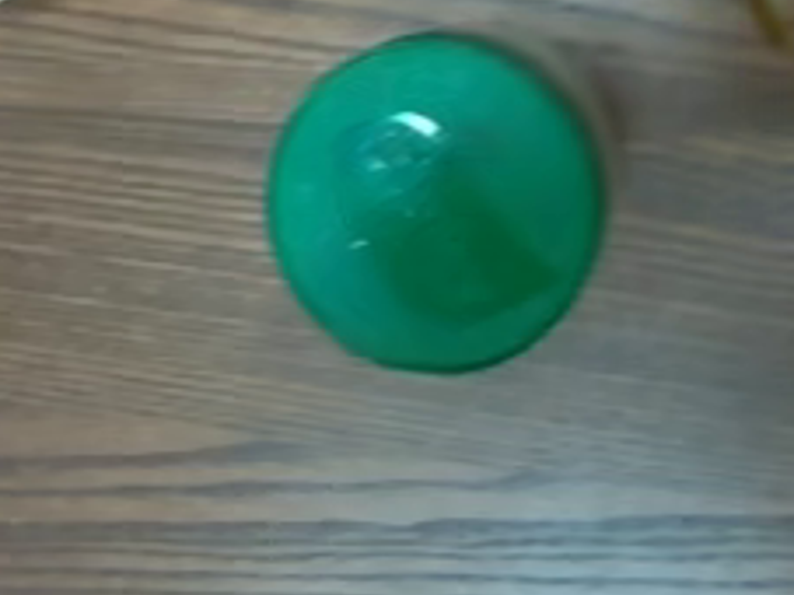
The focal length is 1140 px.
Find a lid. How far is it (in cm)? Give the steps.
Position in the image: (438, 169)
Endpoints: (318, 322), (555, 84)
Apparent size = √((555 − 318)² + (322 − 84)²) = 336 px
Real size ≈ 6.6 cm
Depth = focal length × real size ÷ apparent size = 1140 × 6.6 ÷ 336 = 22.4 cm
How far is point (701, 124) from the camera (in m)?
0.286
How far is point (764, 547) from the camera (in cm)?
30.1
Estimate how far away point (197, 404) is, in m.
0.326
